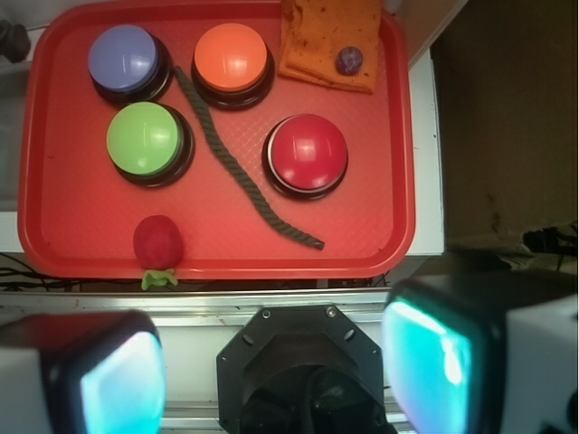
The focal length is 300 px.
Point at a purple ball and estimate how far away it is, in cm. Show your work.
Position in the image: (350, 61)
Opposite edges: (349, 46), (349, 75)
Apparent size = 75 − 46 = 29 px
Actual size ≈ 2.7 cm
Distance = focal length × actual size / apparent size = 300 × 2.7 / 29 = 27.9 cm
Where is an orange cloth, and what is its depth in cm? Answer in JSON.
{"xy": [327, 41], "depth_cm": 29.9}
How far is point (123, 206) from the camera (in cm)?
29.9
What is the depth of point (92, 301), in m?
0.29
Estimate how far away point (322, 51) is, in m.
0.30
